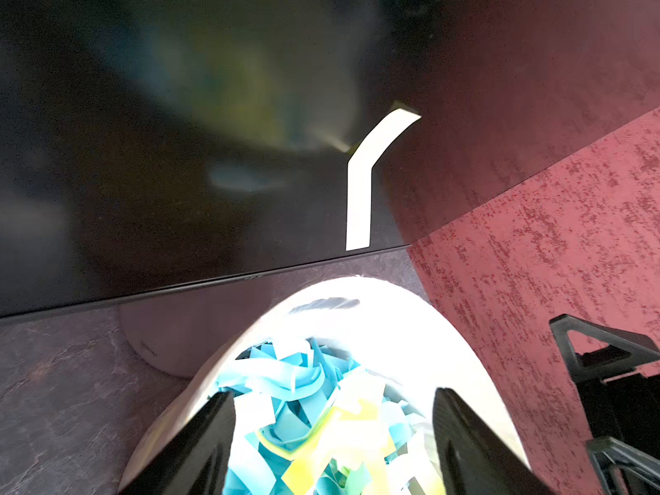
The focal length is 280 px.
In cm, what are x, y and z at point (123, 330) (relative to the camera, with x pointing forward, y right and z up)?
(33.3, -24.4, -9.2)

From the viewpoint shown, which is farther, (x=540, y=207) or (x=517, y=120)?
(x=540, y=207)

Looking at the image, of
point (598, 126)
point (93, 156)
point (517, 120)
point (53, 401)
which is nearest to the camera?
point (93, 156)

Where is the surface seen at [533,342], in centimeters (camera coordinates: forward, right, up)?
(63.3, 47.0, -20.6)

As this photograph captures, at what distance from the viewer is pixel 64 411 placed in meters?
0.286

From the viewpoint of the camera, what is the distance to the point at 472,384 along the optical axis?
23.4cm

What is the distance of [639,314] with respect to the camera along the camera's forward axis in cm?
50.4

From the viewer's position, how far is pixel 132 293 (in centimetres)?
19.4

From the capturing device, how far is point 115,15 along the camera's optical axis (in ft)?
0.182

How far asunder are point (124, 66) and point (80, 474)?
1.246ft

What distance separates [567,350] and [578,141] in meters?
0.194

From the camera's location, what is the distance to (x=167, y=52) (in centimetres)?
6.5

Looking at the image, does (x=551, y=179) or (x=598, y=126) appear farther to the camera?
(x=551, y=179)

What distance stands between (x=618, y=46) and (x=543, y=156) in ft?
0.518

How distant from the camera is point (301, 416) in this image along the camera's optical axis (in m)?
0.222

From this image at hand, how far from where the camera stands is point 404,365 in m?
0.264

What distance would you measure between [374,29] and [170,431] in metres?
0.137
